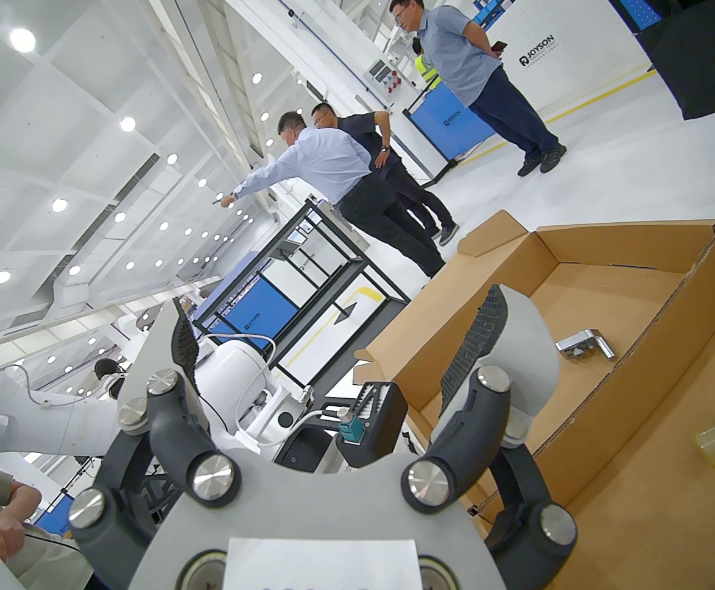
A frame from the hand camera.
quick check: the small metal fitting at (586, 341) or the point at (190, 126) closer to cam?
the small metal fitting at (586, 341)

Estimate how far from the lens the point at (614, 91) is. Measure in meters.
~2.305 m

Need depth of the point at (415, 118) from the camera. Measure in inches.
~168.7 in

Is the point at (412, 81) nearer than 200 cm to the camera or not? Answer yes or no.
no

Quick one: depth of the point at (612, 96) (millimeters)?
~2269 mm

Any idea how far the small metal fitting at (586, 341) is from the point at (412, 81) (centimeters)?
~495.3 cm

